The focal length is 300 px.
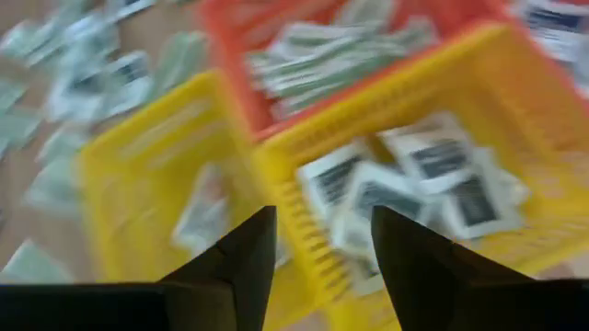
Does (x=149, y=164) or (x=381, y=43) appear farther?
(x=149, y=164)

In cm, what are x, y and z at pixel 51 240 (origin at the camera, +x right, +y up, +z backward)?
(-21.2, -6.4, -25.1)

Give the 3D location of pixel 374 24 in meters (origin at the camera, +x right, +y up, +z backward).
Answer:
(0.052, 0.101, -0.212)

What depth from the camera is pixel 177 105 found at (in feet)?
0.63

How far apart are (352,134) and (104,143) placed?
16.3cm

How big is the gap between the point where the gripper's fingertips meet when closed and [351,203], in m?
0.08

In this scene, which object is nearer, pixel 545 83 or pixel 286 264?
pixel 545 83

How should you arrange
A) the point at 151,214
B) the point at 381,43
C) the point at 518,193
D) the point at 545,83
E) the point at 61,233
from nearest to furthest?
the point at 545,83, the point at 518,193, the point at 381,43, the point at 151,214, the point at 61,233

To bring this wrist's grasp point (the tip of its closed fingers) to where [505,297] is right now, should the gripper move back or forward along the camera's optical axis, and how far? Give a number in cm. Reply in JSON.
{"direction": "back", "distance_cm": 6.3}

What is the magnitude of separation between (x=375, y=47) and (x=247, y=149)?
0.363ft

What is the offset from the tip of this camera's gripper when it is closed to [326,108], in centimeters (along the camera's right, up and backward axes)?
(0.4, 5.0, -5.5)

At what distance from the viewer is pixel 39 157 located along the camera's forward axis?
0.27m

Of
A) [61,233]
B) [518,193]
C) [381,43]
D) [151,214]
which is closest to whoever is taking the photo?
[518,193]

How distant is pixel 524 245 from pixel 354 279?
0.301ft

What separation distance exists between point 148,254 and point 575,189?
0.844ft

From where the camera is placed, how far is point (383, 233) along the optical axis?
0.307 ft

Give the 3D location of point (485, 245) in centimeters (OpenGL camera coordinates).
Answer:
(10.4, -4.5, -16.8)

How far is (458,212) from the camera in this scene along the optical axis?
0.18 metres

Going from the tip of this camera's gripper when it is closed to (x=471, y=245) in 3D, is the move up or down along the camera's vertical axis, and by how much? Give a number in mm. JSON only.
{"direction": "down", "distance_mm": 27}

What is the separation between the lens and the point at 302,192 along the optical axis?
0.19 metres

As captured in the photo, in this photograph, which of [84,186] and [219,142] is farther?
[219,142]

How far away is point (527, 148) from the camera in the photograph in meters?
0.17

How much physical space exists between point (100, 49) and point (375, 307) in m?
0.33

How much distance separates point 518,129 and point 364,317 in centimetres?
13.9

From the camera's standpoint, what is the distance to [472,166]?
17.9 centimetres

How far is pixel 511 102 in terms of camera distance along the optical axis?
16.8 cm

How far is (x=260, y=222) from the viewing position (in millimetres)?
90
